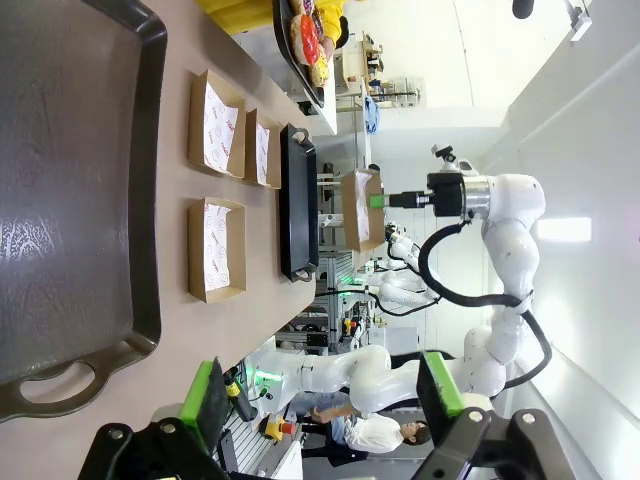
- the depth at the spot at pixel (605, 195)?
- approximately 207.0 centimeters
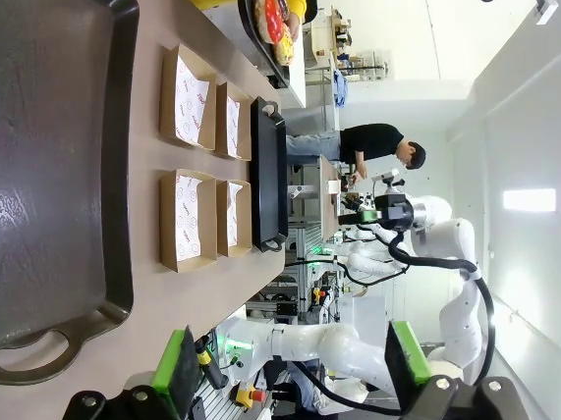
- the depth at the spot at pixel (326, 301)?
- approximately 290.0 centimeters
